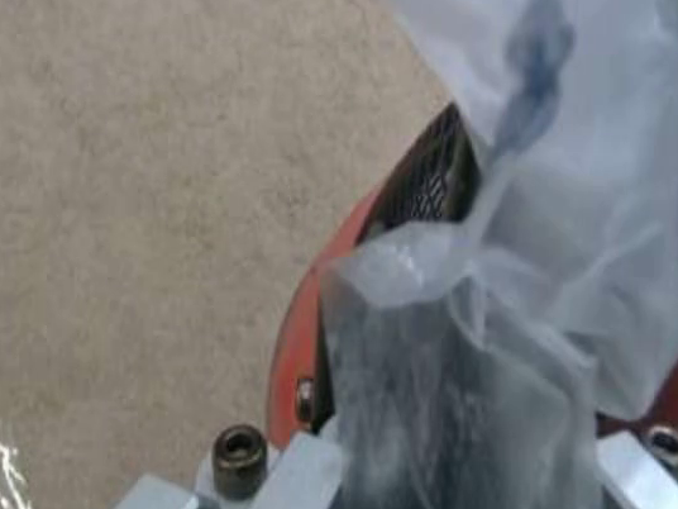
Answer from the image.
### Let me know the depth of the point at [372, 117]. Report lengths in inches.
24.5 in

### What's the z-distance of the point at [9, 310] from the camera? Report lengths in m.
0.473 m

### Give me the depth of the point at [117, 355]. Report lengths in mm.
483 mm

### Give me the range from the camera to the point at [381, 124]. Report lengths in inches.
24.4 in

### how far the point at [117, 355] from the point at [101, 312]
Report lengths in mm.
29 mm

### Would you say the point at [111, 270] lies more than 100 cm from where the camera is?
no

